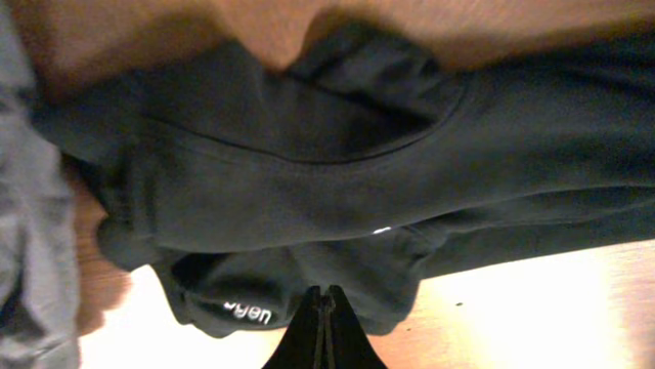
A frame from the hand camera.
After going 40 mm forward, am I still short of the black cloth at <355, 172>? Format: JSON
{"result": true}
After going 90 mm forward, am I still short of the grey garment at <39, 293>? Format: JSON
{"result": false}
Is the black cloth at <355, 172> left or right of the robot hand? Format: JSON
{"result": "right"}
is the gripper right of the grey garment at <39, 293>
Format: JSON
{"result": true}
